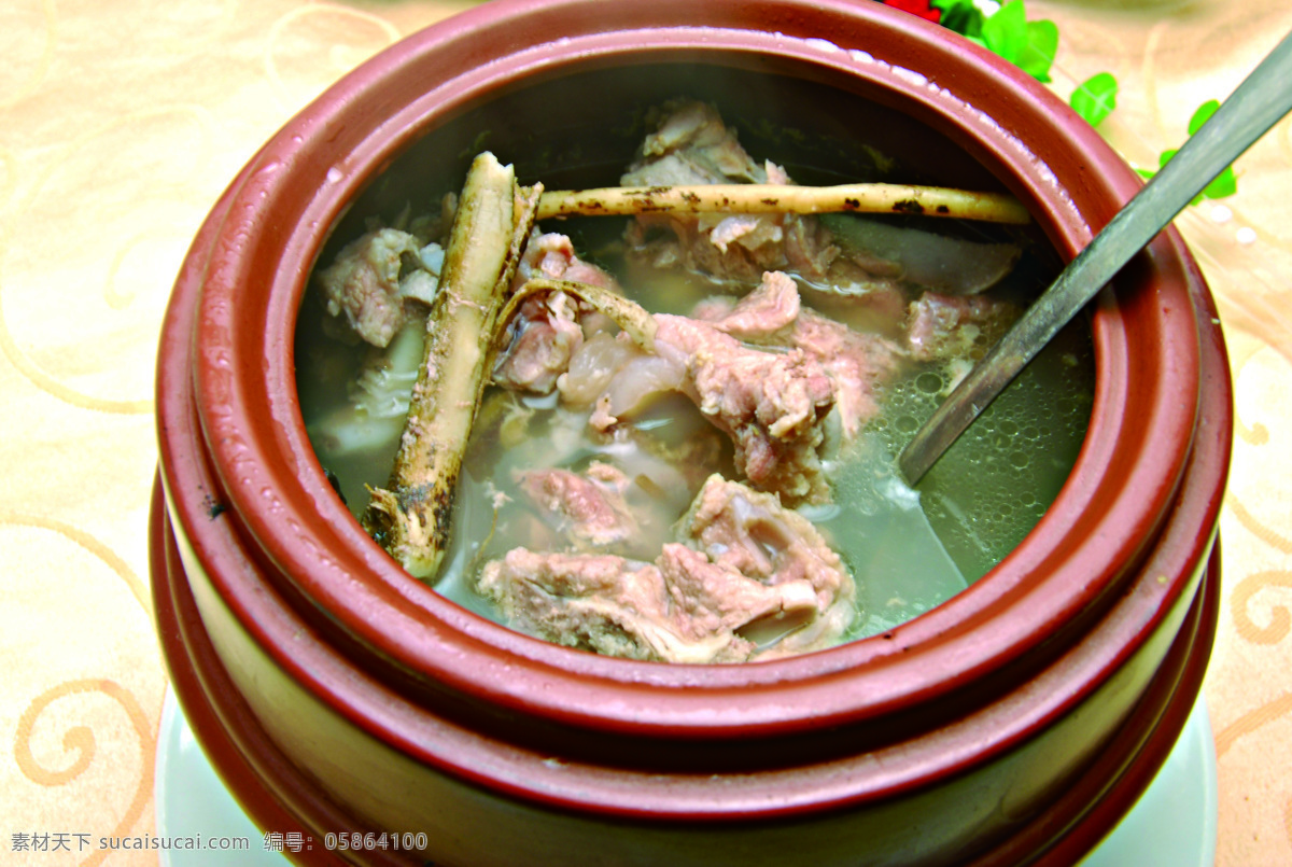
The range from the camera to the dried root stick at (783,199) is 30.7 centimeters.
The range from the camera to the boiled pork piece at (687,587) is 27.7 centimeters.
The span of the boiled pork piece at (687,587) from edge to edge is 3.7 centimeters.
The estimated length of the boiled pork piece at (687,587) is 7.5 centimeters.
